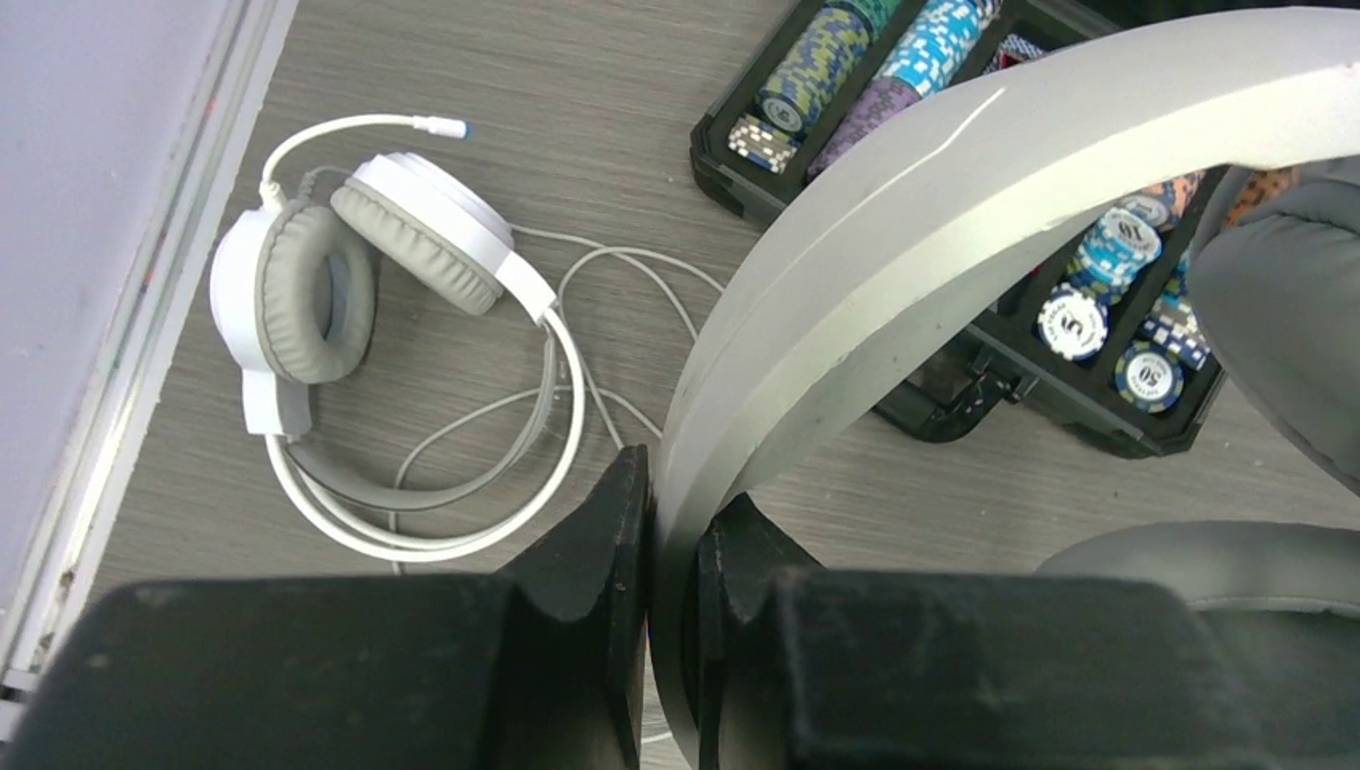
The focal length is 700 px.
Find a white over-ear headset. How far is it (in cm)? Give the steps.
Position in the image: (295, 289)
Edges: (246, 417), (531, 267)
Apparent size = √((531 - 246)² + (417 - 267)²) = 322 px
True size ≈ 17.4 cm
Distance = focal length × true size / apparent size = 700 × 17.4 / 322 = 37.8 cm
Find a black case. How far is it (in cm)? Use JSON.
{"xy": [993, 368], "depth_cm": 39.8}
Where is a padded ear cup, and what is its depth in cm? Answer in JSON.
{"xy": [380, 220], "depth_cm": 34.8}
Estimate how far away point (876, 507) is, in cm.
42.4
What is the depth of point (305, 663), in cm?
3.3
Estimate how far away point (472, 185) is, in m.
0.456
